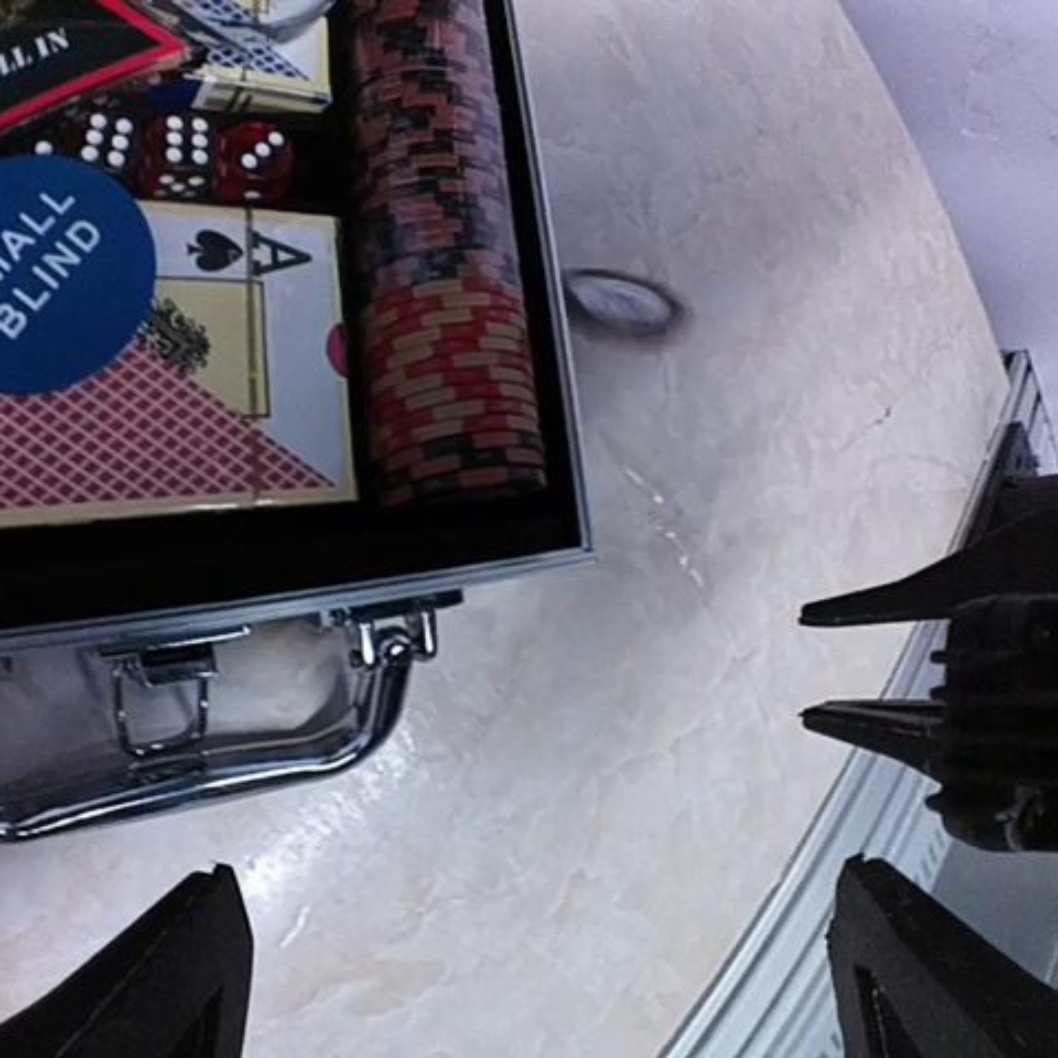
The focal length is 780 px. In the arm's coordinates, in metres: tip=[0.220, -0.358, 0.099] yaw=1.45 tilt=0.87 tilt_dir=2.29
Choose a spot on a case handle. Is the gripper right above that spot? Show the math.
Case handle: at (188, 772)
Where the gripper would land: (285, 804)
Offset right in the image: about -0.024 m
Offset up in the image: about 0.009 m
Image right, in the arm's axes = (cos(yaw), sin(yaw)) = (cos(1.45), sin(1.45)) = (0.121, 0.993)
Image up, in the arm's axes = (-sin(yaw), cos(yaw)) = (-0.993, 0.121)
Move = offset right * image right + offset up * image up = -0.024 * (0.121, 0.993) + 0.009 * (-0.993, 0.121) = (-0.012, -0.023) m
New position = tip + move = (0.220, -0.358) + (-0.012, -0.023) = (0.208, -0.381) m
Length of the move = sqrt((-0.012)^2 + (-0.023)^2) = 0.026 m
Lined up (within 0.02 m)? 0.026 >= 0.02, so no
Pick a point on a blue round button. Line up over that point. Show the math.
Blue round button: at (31, 265)
Where the gripper would land: (285, 804)
Offset right in the image: about -0.067 m
Offset up in the image: about 0.103 m
Image right, in the arm's axes = (cos(yaw), sin(yaw)) = (cos(1.45), sin(1.45)) = (0.121, 0.993)
Image up, in the arm's axes = (-sin(yaw), cos(yaw)) = (-0.993, 0.121)
Move = offset right * image right + offset up * image up = -0.067 * (0.121, 0.993) + 0.103 * (-0.993, 0.121) = (-0.110, -0.054) m
New position = tip + move = (0.220, -0.358) + (-0.110, -0.054) = (0.110, -0.412) m
Length of the move = sqrt((-0.110)^2 + (-0.054)^2) = 0.123 m
Lined up before moving (within 0.02 m)? 0.123 >= 0.02, so no
